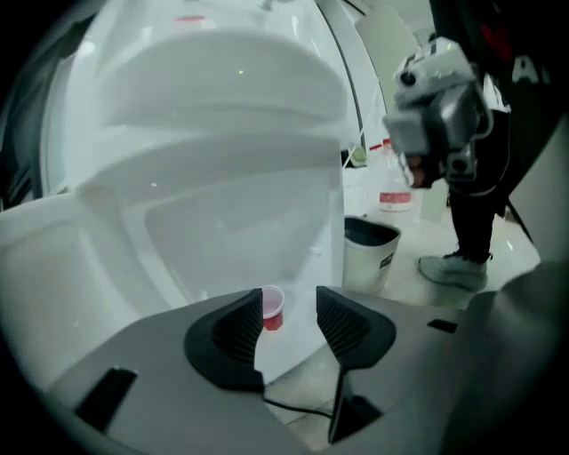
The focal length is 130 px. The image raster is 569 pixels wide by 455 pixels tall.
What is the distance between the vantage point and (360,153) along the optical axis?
65.4 cm

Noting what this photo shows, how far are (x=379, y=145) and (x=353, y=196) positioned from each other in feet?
1.102

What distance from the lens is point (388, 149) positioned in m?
0.551

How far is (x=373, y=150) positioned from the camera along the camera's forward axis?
633 millimetres

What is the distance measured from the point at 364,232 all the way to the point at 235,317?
0.517 m

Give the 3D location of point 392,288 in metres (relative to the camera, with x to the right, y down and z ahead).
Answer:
(0.387, 0.232, 0.390)

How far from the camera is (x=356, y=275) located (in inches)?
13.49

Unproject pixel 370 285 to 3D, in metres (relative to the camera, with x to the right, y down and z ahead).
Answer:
(0.251, 0.182, 0.345)

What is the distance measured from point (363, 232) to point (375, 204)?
13.47 inches

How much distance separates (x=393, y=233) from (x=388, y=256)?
86 millimetres

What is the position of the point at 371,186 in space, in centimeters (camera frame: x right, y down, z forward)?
(48.7, -22.4, 68.3)

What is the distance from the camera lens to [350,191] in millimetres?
711

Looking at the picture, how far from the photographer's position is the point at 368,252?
306 mm

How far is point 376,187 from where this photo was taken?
0.658 meters

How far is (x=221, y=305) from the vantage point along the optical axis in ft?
0.214

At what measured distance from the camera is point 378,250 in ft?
0.984
